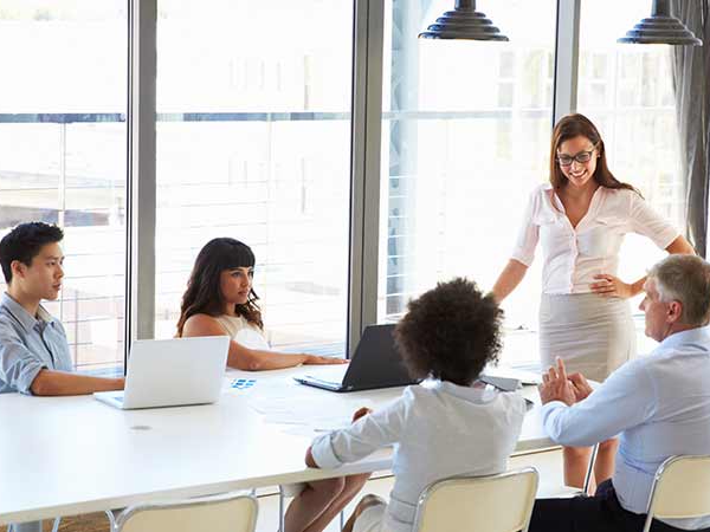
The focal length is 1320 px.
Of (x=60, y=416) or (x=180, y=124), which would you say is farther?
(x=180, y=124)

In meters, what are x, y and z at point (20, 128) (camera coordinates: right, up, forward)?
(-1.09, 0.45, 4.32)

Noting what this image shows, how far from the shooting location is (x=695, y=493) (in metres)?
3.13

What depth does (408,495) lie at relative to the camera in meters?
2.89

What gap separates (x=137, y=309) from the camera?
4.64m

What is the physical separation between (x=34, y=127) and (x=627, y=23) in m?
3.06

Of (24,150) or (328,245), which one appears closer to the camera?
(24,150)

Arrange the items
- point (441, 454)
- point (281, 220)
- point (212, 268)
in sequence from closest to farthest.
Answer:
point (441, 454) < point (212, 268) < point (281, 220)

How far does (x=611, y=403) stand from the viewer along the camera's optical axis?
314cm

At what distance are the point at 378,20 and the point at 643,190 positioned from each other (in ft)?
6.24

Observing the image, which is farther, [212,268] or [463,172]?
[463,172]

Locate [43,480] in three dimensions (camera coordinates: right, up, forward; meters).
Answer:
(-0.65, -0.45, 2.76)

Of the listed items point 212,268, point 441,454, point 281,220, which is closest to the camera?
point 441,454

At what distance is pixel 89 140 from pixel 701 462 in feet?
7.84

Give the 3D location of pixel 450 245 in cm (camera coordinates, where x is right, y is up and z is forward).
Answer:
(41, 9, 562)

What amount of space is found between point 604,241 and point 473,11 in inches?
38.2

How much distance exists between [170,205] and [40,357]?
116 centimetres

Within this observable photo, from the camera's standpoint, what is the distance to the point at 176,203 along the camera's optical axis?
187 inches

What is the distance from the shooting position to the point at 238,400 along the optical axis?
3573mm

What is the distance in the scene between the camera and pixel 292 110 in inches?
199

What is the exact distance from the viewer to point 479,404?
289 cm

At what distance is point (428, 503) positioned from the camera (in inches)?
110

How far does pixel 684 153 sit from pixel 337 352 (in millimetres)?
2156
